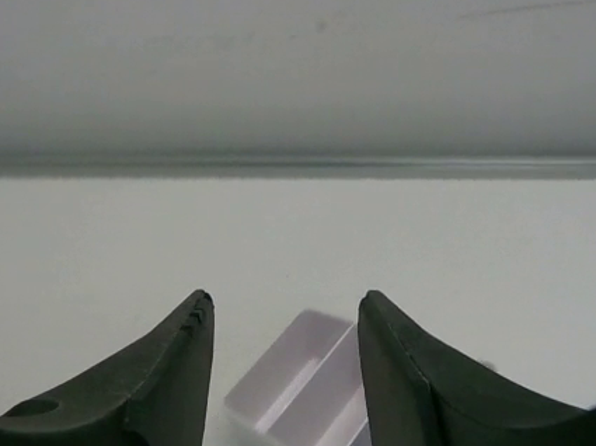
Compute the distance between the fingertips and the white organizer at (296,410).
21.5 cm
